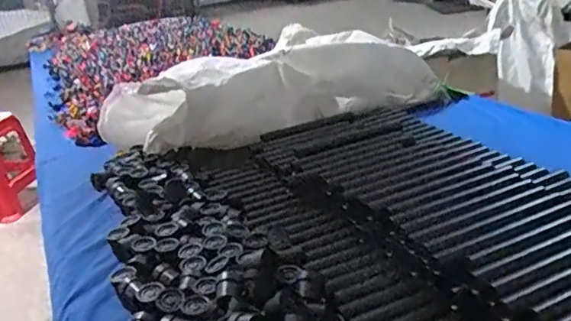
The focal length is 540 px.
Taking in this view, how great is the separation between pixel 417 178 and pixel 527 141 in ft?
1.330

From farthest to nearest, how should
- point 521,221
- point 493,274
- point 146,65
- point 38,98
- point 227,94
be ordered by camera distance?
1. point 146,65
2. point 38,98
3. point 227,94
4. point 521,221
5. point 493,274

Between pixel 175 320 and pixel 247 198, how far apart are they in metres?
0.323

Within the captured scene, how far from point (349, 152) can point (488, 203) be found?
0.284 meters

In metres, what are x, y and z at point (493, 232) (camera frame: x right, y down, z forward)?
(0.256, 0.089, 0.662)

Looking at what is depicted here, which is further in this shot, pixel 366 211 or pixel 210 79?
pixel 210 79

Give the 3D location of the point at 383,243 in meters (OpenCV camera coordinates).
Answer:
(0.132, 0.111, 0.724)

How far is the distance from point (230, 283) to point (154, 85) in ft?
1.856

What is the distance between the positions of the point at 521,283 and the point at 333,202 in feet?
1.055

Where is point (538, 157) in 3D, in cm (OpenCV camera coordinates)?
(48.0, -0.7, 102.0)

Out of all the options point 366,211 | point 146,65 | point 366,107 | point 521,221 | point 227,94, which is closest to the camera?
point 521,221

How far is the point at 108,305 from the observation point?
73.4 centimetres

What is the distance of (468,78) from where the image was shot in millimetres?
2165

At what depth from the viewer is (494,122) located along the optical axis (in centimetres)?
118.9

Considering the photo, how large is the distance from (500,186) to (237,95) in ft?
1.830

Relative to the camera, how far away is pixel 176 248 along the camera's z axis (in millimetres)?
793

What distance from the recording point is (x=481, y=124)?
117.5cm

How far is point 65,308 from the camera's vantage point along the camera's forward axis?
0.749m

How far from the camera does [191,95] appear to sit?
105.6 cm

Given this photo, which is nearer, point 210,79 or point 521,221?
point 521,221

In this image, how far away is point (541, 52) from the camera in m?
2.400

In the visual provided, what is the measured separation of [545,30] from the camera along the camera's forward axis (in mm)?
2413
